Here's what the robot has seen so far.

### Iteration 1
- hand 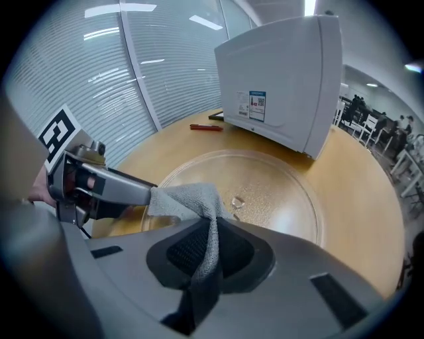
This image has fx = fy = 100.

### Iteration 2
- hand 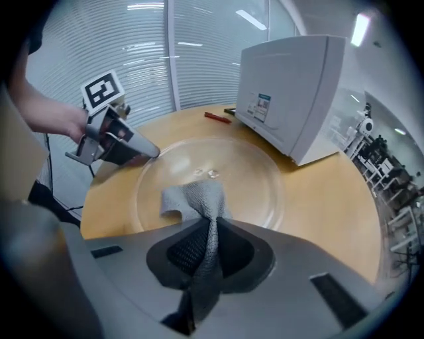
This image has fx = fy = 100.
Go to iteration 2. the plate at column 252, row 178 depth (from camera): 16.5 cm
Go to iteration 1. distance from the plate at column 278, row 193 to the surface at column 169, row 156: 26.6 cm
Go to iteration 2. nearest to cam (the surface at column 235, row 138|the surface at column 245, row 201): The surface at column 245, row 201
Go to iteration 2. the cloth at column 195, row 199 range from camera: 11.7 cm
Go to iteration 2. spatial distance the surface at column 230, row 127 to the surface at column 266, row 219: 29.7 cm
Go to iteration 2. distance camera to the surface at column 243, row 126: 33.2 cm
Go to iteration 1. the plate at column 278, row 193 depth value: 13.1 cm
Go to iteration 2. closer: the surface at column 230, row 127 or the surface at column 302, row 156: The surface at column 302, row 156
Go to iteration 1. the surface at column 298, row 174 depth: 14.2 cm
